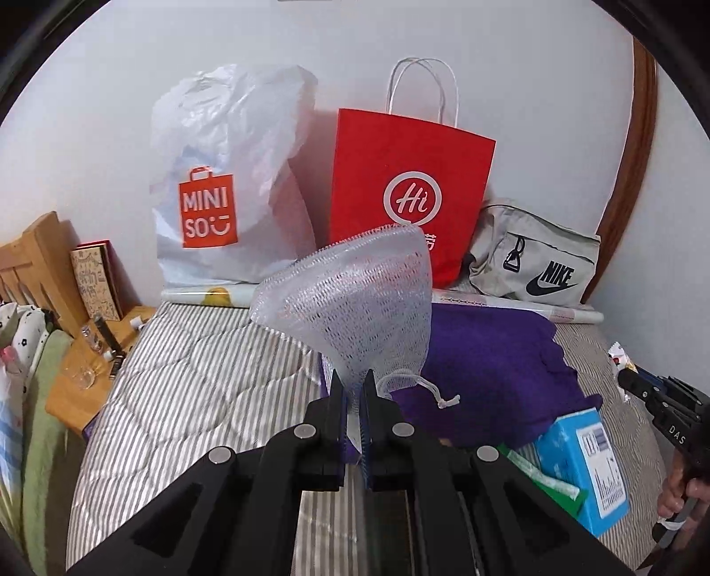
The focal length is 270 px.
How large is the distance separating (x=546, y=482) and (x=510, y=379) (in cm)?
16.3

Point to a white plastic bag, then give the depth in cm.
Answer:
(231,177), 27.2 cm

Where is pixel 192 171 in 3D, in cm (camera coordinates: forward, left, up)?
(26.4, 19.6, 16.9)

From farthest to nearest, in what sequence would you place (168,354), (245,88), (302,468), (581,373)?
(581,373)
(168,354)
(245,88)
(302,468)

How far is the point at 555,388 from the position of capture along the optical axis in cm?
30.2

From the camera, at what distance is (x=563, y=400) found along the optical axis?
0.283 m

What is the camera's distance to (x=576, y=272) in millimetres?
405

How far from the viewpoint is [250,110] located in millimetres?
246

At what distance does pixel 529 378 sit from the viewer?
1.046ft

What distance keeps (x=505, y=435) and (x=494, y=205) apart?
356 millimetres

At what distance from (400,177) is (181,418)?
401 millimetres

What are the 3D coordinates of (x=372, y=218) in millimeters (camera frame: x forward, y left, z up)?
(378, -31, 129)

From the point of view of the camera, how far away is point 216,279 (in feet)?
1.162

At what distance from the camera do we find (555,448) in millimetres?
208

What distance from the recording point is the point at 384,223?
383mm

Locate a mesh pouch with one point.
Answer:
(360, 306)

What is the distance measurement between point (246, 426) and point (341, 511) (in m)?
0.129

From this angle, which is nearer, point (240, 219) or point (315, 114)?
point (240, 219)

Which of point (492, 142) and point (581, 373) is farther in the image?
point (581, 373)
